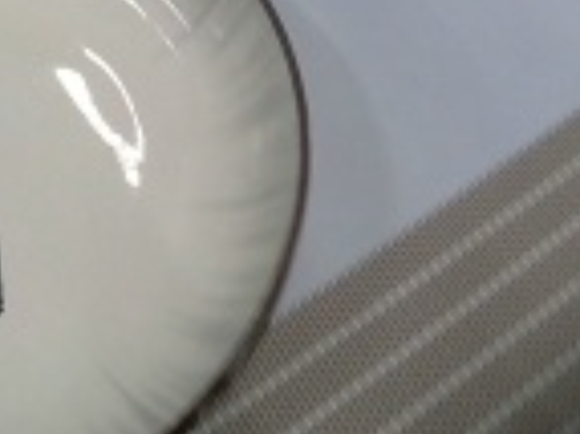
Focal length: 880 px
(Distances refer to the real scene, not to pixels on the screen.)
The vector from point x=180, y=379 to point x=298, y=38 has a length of 115 mm.
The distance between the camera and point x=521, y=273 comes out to 239 mm.
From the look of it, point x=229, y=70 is 227 mm from the camera.
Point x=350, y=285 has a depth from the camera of 235 mm.
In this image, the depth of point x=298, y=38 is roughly 262 mm.
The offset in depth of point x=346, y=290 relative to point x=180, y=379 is 41 mm.
